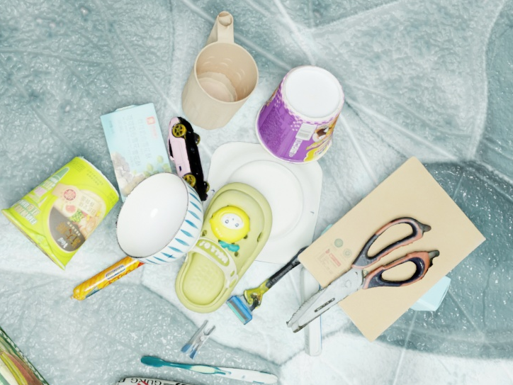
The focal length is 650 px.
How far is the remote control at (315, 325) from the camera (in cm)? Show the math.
Opposite edges: (303, 266), (310, 356)
Physical span across the view: about 12.3 cm
Span in the image = sqrt((310 - 303)^2 + (356 - 266)^2) = 90 px
Depth = focal length * physical span / span in the image = 650 * 12.3 / 90 = 88.8 cm
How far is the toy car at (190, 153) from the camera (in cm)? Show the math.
Opposite edges: (185, 119), (201, 200)
Physical span across the view: about 11.2 cm
Span in the image = sqrt((201 - 185)^2 + (200 - 119)^2) = 83 px
Depth = focal length * physical span / span in the image = 650 * 11.2 / 83 = 87.7 cm
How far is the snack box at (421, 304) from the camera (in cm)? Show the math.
Opposite edges: (322, 232), (448, 288)
Physical span across the view: about 18.8 cm
Span in the image = sqrt((448 - 322)^2 + (288 - 232)^2) = 138 px
Depth = focal length * physical span / span in the image = 650 * 18.8 / 138 = 88.6 cm
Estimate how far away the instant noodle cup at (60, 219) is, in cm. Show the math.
Opposite edges: (98, 170), (31, 241)
Physical span across the view: about 12.8 cm
Span in the image = sqrt((98 - 31)^2 + (241 - 170)^2) = 98 px
Depth = focal length * physical span / span in the image = 650 * 12.8 / 98 = 84.9 cm
